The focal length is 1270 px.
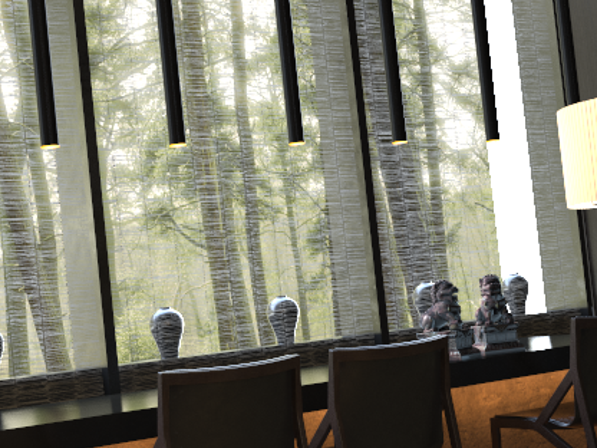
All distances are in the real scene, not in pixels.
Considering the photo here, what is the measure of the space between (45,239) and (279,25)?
15.0 metres

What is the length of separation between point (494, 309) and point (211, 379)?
5.67 feet

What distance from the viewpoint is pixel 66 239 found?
5.59 metres

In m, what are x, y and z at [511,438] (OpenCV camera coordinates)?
(0.88, 0.89, 5.20)

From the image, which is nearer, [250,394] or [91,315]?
[250,394]

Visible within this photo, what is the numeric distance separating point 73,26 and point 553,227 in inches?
125

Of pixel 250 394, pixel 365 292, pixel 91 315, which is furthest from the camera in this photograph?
pixel 365 292

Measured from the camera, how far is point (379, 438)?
3.93 metres

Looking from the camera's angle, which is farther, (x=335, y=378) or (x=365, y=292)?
(x=365, y=292)

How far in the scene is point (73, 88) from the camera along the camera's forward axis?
5.70m

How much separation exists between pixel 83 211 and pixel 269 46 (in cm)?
130

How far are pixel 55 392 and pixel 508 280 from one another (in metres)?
2.70

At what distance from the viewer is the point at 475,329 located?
4.99m

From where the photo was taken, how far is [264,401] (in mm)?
3670

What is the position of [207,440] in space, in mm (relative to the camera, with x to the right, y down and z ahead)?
(-255, 607, 3581)

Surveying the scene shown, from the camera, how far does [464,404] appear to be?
16.7ft

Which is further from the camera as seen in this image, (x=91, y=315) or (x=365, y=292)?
(x=365, y=292)

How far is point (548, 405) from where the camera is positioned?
4503 millimetres

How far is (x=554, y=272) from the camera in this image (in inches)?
292

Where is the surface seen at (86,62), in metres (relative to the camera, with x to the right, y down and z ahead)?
(-0.93, -0.71, 5.67)

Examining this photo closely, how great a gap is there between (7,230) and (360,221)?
1336 cm

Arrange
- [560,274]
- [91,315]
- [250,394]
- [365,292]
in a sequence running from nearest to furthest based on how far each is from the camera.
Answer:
[250,394] < [91,315] < [365,292] < [560,274]

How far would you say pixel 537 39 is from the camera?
7320 millimetres
